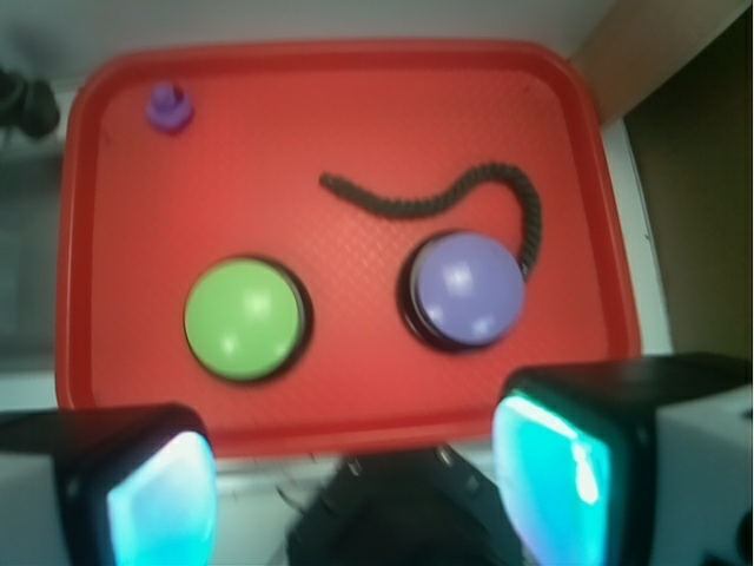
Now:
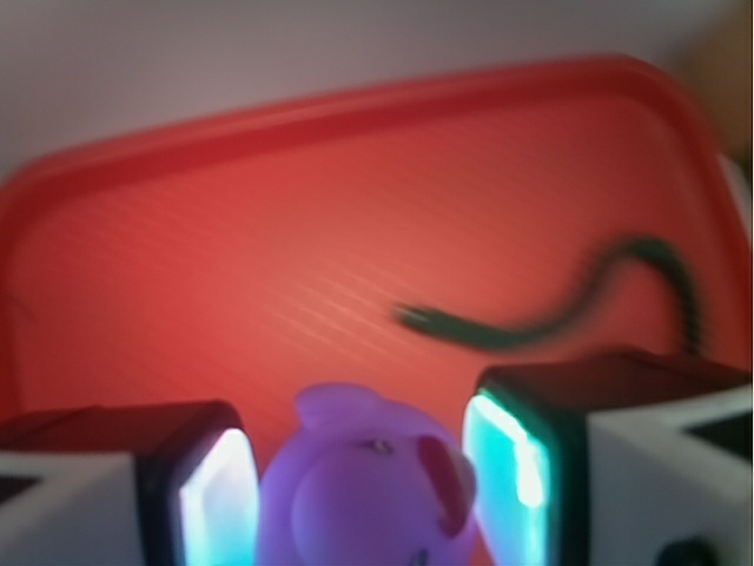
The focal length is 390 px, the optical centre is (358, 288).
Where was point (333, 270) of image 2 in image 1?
[294, 147]
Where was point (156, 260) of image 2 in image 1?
[192, 122]
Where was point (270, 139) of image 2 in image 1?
[273, 64]
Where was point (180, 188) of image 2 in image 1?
[215, 85]
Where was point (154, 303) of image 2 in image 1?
[186, 146]
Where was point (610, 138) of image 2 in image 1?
[510, 102]
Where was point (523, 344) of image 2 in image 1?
[402, 215]
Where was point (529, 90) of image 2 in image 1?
[453, 60]
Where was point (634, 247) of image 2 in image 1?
[498, 171]
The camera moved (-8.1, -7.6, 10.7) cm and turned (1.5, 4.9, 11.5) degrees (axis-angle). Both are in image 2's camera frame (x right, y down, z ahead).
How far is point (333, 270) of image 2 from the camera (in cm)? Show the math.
In image 1: (294, 147)
Lens distortion: small
With the camera's turn undone = (294, 147) rotated by (-1.5, -4.9, -11.5) degrees = (234, 175)
Shift in x = 234 - 333 = -99 px
Pixels from centre = 234 - 358 = -124 px
Depth = (focal length * move right - pixels from centre * move ahead) / shift = (390 * (-8.1) - (-124) * 10.7) / (-99) = (-3159 - (-1326.8)) / (-99) = -1832.2 / (-99) = 18.5 cm
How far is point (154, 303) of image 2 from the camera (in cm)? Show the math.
In image 1: (186, 146)
Lens distortion: small
With the camera's turn undone = (186, 146) rotated by (-1.5, -4.9, -11.5) degrees = (121, 193)
Shift in y = 193 - 303 = -110 px
Pixels from centre = 193 - 288 = -95 px
Depth = (focal length * move down - pixels from centre * move ahead) / shift = (390 * (-7.6) - (-95) * 10.7) / (-110) = (-2964 - (-1016.5)) / (-110) = -1947.5 / (-110) = 17.7 cm
